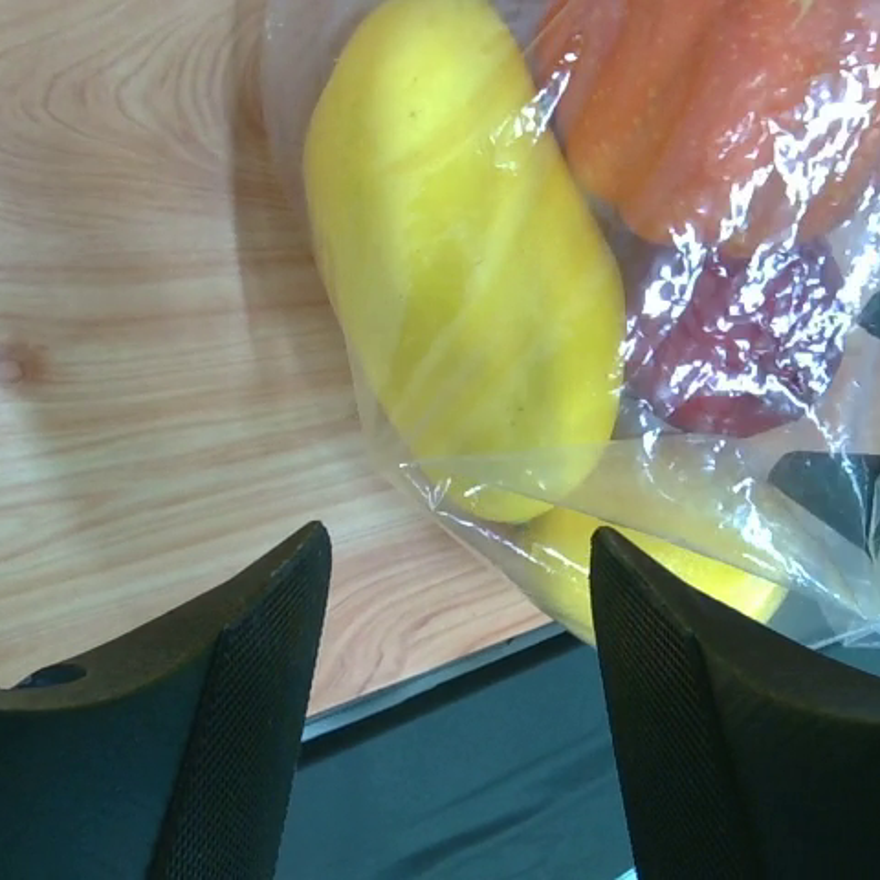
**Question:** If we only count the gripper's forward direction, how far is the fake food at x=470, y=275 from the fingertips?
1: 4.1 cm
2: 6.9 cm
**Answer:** 1

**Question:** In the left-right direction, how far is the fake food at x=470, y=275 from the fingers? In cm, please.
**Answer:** Right: 0.2 cm.

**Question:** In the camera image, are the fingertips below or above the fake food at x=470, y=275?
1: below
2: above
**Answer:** 1

